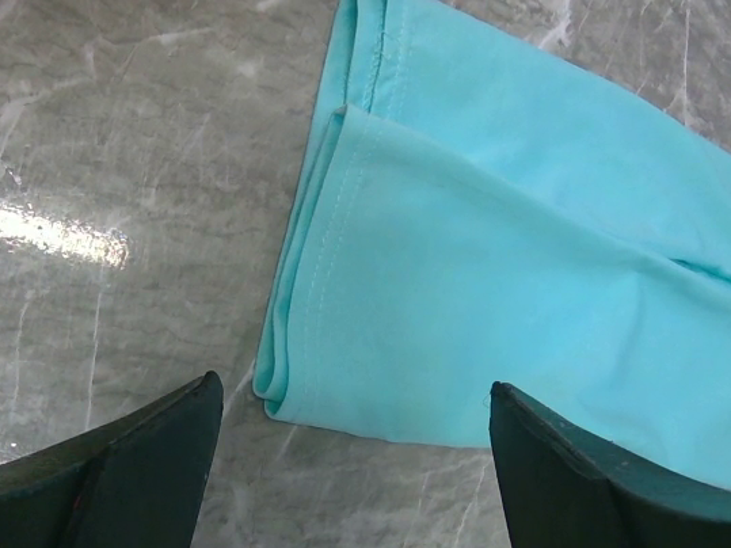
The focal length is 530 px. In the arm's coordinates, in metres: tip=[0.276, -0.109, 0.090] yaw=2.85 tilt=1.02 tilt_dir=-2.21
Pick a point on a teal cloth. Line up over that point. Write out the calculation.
Teal cloth: at (505, 220)
Spot straight below the gripper: (278, 380)
Gap right in the picture ≈ 0.114 m
Gap up in the picture ≈ 0.079 m
Picture right, in the arm's axes = (cos(yaw), sin(yaw)) = (cos(2.85), sin(2.85)) = (-0.958, 0.287)
Picture up, in the arm's axes = (-sin(yaw), cos(yaw)) = (-0.287, -0.958)
Move = gap right × picture right + gap up × picture up = 0.114 × (-0.958, 0.287) + 0.079 × (-0.287, -0.958) = (-0.132, -0.043) m
Target = tip + move = (0.276, -0.109) + (-0.132, -0.043) = (0.144, -0.152) m
Length of the move = √((-0.132)² + (-0.043)²) = 0.139 m
Lined up already (within 0.02 m)? 0.139 ≥ 0.02, so no
